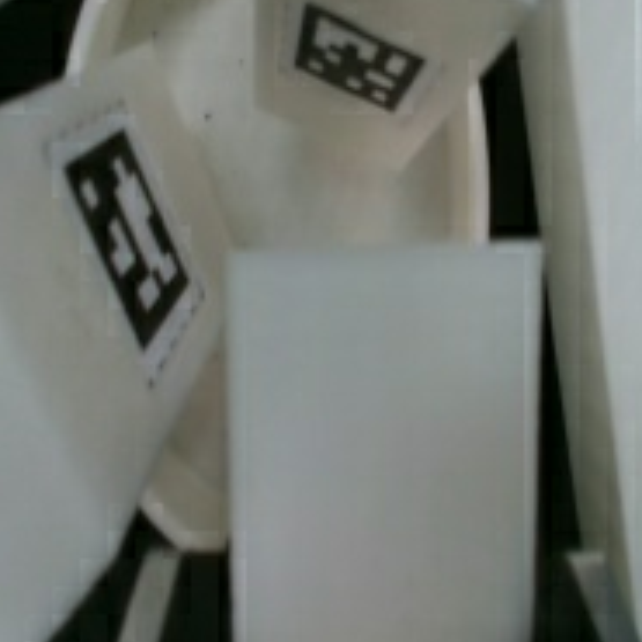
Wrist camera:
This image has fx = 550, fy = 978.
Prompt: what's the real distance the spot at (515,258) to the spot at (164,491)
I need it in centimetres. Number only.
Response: 10.1

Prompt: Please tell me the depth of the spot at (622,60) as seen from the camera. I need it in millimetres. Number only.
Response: 129

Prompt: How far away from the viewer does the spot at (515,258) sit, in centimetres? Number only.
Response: 6.5

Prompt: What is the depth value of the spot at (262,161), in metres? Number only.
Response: 0.148

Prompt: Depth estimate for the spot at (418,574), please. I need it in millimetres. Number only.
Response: 69

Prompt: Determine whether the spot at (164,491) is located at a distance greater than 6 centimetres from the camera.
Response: Yep.

